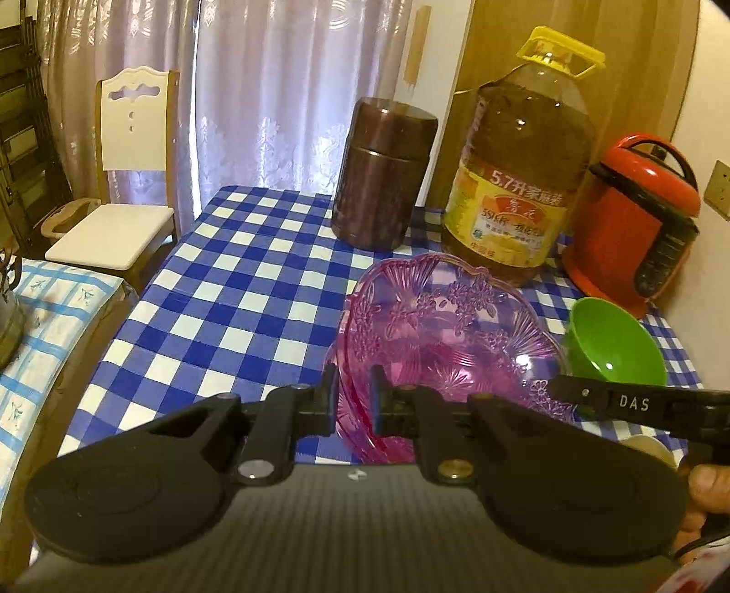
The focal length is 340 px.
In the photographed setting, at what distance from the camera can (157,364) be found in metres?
0.27

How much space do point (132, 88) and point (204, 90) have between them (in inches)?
13.23

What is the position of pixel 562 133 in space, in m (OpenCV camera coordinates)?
(0.233, -0.176, 0.305)

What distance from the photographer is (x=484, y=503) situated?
0.162ft

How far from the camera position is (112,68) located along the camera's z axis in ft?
3.19

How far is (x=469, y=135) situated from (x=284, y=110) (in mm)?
1070

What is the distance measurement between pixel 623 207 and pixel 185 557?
555mm

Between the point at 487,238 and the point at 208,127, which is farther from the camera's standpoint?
the point at 208,127

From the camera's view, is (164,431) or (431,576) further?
(164,431)

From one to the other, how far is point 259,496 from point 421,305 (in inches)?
7.96

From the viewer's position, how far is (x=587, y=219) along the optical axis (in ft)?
1.47

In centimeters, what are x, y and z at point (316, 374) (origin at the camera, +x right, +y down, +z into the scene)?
(-3.6, 7.7, 29.8)

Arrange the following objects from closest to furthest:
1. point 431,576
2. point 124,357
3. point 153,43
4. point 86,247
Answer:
point 431,576 < point 124,357 < point 86,247 < point 153,43

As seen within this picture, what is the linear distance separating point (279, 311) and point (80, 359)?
588 millimetres

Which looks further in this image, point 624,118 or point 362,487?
point 624,118

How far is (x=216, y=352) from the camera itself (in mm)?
293

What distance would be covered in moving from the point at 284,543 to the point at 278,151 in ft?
4.74

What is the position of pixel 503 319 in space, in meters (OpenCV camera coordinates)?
(0.111, 0.023, 0.239)

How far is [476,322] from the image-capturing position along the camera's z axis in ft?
0.80

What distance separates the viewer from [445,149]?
0.51 m

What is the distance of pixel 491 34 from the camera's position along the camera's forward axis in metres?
0.37

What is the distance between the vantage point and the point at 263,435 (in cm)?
7.3

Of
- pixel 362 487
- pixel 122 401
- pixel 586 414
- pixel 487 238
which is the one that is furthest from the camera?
pixel 487 238
